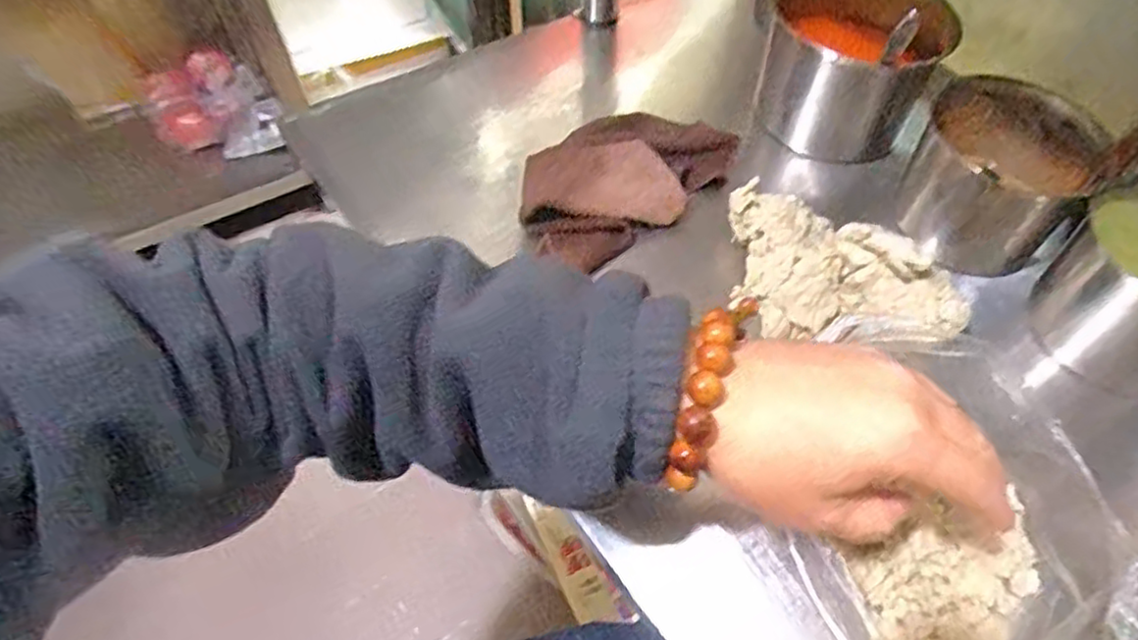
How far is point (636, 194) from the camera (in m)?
0.533
